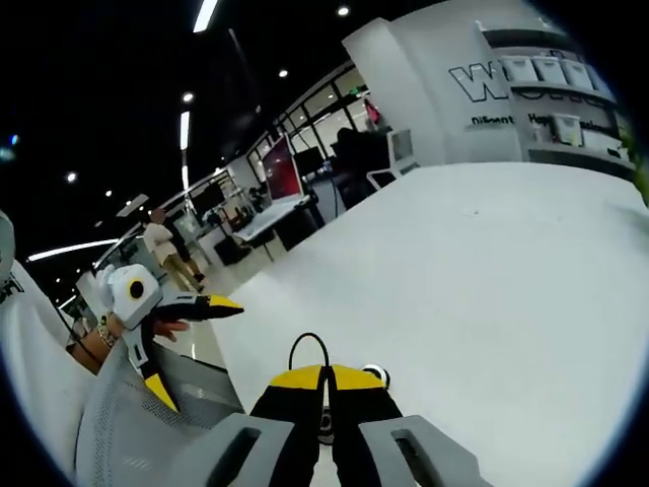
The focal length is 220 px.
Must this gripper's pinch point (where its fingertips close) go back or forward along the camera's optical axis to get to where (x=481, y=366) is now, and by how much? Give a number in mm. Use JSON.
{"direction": "forward", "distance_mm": 37}

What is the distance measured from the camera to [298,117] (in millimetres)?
3418

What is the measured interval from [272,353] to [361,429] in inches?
11.76

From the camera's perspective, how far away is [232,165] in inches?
173.59

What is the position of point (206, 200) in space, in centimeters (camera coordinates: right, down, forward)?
(-191.0, -91.3, 292.8)

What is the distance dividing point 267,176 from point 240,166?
173.68 inches

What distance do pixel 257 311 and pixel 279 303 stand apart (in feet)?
0.188

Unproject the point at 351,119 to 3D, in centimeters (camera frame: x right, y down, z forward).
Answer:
(38.3, -219.5, 286.9)

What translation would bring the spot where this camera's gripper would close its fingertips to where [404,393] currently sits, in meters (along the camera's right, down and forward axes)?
(0.077, 0.080, 0.058)

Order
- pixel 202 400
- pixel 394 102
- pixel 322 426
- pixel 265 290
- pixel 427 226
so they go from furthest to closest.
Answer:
pixel 394 102
pixel 265 290
pixel 427 226
pixel 202 400
pixel 322 426

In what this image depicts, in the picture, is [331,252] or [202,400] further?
[331,252]

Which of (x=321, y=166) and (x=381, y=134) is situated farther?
(x=321, y=166)

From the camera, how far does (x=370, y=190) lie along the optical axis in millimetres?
1986

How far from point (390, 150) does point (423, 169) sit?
767 millimetres

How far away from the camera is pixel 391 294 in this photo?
32.5 centimetres

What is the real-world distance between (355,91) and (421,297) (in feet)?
11.392

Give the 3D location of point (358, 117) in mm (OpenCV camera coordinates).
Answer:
(482, -2171, 2771)

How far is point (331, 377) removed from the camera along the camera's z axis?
0.297 feet

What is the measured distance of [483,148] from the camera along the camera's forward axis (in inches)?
35.57

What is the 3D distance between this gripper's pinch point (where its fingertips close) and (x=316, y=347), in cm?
18.0

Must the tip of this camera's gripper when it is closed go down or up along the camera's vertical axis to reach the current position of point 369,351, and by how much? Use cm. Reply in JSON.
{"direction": "down", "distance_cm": 5.7}

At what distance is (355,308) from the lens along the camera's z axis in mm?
331

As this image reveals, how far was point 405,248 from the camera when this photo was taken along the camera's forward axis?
0.423 m

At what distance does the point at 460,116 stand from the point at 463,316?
2139 millimetres

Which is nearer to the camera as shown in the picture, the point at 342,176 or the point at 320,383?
the point at 320,383

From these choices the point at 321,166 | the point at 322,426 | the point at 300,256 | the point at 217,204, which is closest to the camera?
the point at 322,426

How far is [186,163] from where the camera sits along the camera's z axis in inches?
133.51
